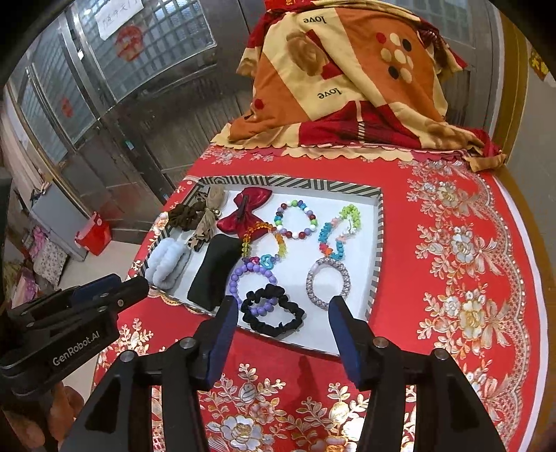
> Which one is less deep in the scene, pixel [136, 196] or pixel [256, 428]?
pixel [256, 428]
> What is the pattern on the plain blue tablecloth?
The tablecloth is red, with a floral pattern.
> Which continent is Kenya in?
Kenya is in Africa.
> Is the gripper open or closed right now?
Open.
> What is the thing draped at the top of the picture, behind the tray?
It is a yellow, orange and dark red patterned cloth or blanket.
